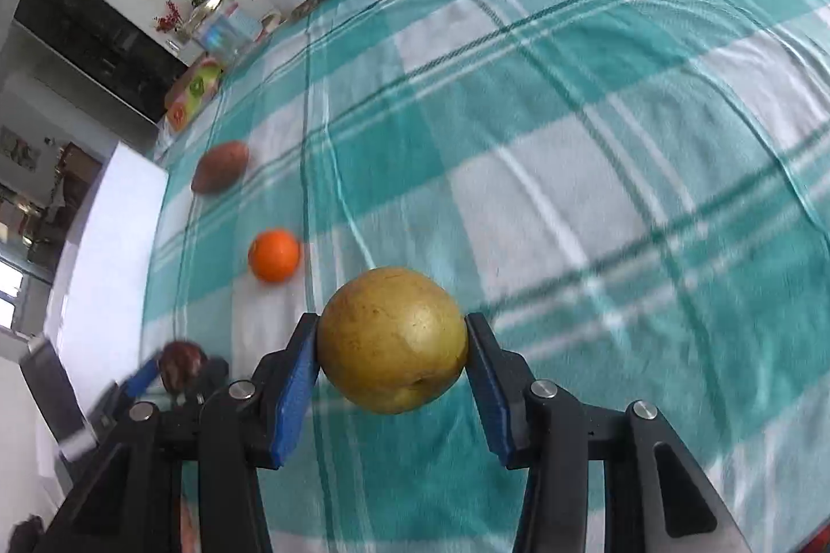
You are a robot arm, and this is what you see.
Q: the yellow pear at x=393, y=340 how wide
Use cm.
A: 4.5 cm.
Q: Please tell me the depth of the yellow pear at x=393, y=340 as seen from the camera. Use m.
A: 0.094 m.
